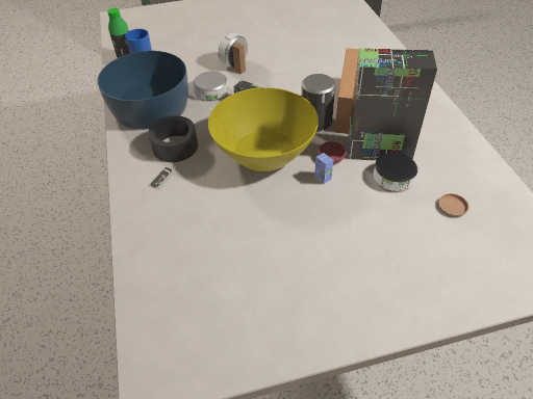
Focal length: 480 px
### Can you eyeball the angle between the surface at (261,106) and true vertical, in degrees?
30°

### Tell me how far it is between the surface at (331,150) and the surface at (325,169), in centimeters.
10.8 cm

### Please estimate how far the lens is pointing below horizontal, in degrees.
48°

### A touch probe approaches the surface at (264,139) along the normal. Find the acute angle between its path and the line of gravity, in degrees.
0°

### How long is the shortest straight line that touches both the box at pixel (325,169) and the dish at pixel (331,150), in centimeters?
2.2 cm

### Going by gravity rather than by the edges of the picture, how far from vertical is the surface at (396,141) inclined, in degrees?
0°

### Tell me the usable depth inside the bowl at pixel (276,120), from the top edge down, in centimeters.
8.2 cm

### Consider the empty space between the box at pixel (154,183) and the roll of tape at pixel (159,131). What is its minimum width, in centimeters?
2.1 cm

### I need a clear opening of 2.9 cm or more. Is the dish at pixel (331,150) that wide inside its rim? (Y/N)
Y

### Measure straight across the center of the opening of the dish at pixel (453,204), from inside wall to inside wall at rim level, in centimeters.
5.2 cm

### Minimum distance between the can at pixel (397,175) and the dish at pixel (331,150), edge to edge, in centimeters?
6.7 cm

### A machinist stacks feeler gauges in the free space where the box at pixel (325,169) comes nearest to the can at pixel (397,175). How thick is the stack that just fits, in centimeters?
8.7 cm

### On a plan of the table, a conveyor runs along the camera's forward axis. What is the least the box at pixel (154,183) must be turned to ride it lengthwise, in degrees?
29°

